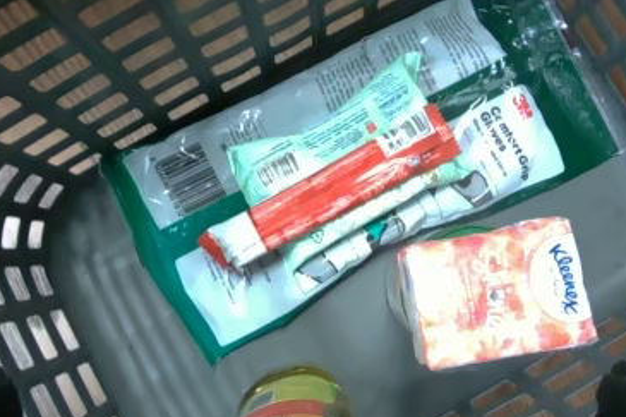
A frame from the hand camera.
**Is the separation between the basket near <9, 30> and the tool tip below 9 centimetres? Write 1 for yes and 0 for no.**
0

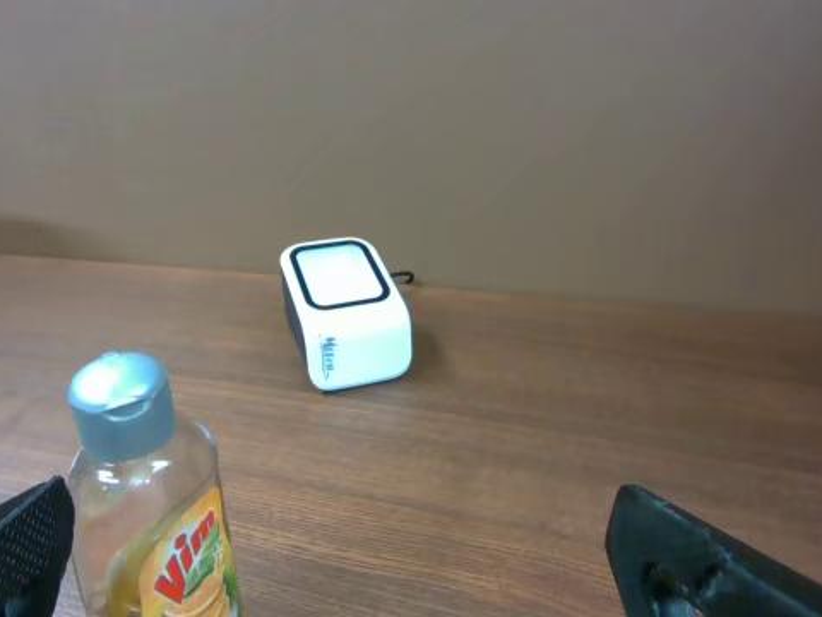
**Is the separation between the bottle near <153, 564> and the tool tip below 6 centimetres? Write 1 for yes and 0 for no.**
0

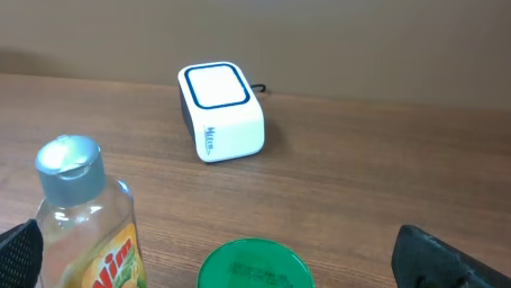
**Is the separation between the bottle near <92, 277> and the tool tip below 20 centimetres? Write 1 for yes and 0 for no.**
1

